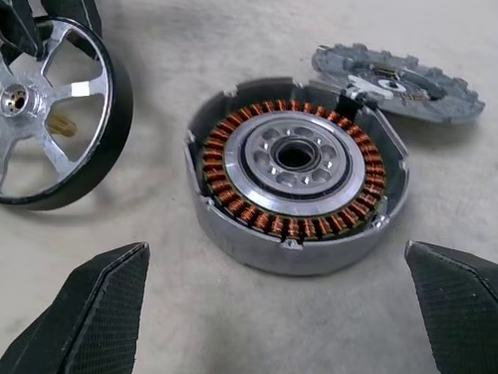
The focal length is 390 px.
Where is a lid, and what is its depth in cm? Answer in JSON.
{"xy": [411, 80], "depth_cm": 21.6}
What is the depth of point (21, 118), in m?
0.159
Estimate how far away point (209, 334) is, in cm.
13.8
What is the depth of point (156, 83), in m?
0.214
